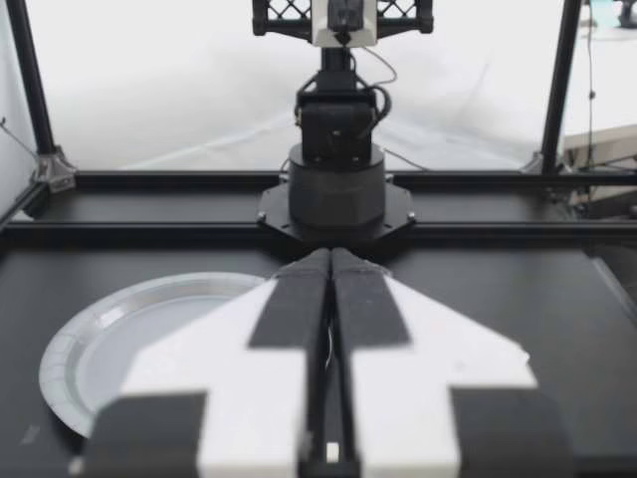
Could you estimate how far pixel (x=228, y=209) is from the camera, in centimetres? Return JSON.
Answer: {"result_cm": 87.8}
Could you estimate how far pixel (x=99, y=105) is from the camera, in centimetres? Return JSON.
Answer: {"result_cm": 101.6}
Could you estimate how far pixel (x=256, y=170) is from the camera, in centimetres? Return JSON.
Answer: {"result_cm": 96.0}
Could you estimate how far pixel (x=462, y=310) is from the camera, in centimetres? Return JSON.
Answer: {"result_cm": 66.7}
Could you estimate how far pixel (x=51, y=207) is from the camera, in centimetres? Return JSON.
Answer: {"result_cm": 88.8}
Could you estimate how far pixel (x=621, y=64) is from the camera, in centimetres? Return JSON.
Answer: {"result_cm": 149.4}
